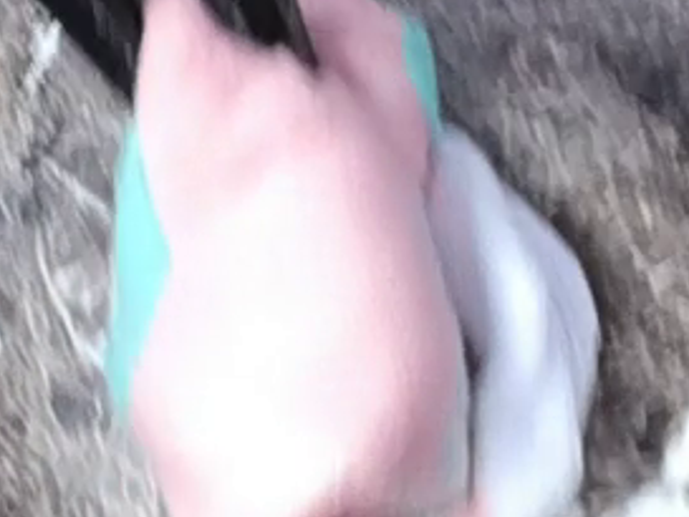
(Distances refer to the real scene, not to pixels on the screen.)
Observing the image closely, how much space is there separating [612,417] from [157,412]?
66 mm

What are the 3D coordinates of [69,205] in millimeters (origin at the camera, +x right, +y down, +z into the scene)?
(-63, -12, 192)

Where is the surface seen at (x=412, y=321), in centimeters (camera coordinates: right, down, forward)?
(0.7, 0.7, 9.0)

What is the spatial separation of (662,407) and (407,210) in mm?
51

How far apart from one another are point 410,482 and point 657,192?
2.94 inches

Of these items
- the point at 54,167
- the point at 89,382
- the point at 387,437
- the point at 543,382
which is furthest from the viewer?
the point at 54,167

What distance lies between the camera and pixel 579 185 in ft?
0.463

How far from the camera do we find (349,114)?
107 millimetres

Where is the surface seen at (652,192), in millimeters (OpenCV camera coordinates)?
(50, -10, 135)

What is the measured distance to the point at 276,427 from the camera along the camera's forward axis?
0.085 metres

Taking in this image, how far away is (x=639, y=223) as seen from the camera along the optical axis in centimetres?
13.4

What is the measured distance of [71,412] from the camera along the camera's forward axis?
16.4 cm

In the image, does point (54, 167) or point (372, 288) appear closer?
point (372, 288)

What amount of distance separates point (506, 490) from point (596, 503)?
0.025 m

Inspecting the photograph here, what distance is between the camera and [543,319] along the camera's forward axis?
0.356ft

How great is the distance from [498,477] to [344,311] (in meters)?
0.029

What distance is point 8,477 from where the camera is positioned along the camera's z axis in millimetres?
163

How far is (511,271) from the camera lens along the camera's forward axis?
112 mm

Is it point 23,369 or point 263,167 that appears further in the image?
point 23,369

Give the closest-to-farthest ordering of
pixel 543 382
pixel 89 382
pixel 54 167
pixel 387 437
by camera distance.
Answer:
pixel 387 437
pixel 543 382
pixel 89 382
pixel 54 167

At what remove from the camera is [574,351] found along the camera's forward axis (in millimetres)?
113

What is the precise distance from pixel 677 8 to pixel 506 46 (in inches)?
1.34
